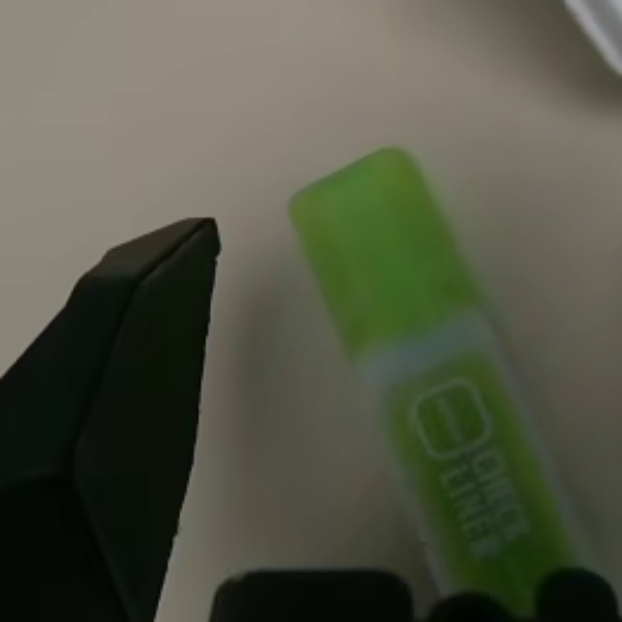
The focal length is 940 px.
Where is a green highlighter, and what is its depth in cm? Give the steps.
Location: (384, 258)
Edges: (382, 411), (505, 362)
Size in pixels = √((505 - 382)² + (411 - 362)²) = 132 px
Physical size ≈ 2.3 cm
Distance = focal length × physical size / size in pixels = 940 × 2.3 / 132 = 16.4 cm
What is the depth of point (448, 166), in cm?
17.8
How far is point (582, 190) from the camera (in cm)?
17.3
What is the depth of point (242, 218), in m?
0.182
